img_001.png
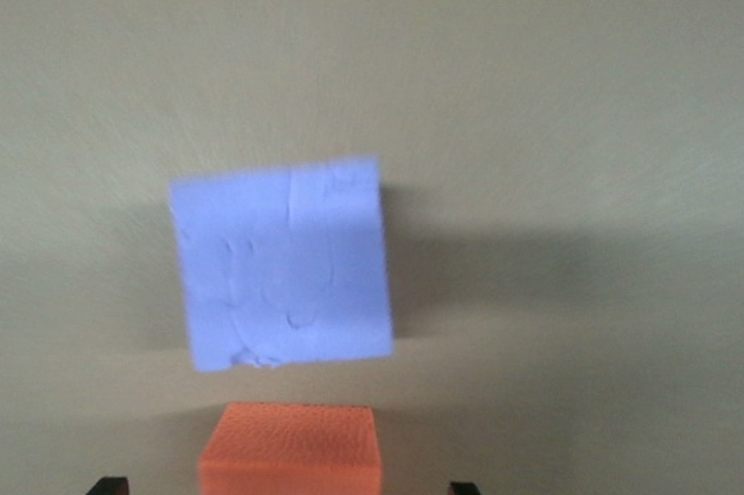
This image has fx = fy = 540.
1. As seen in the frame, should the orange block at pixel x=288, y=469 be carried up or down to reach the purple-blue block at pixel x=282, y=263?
Up
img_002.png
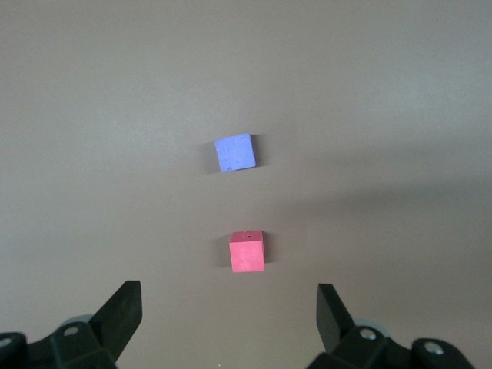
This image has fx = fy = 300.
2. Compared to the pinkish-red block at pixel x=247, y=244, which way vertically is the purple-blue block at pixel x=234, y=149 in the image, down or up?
Up
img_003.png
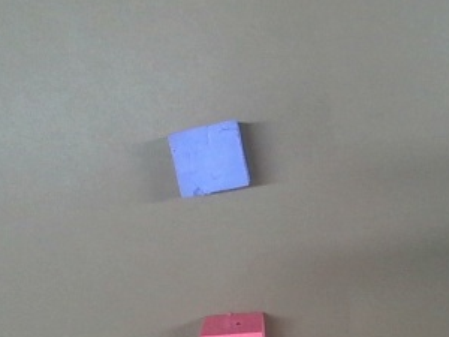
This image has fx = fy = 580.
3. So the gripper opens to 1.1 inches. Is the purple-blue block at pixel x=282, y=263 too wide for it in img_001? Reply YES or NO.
YES
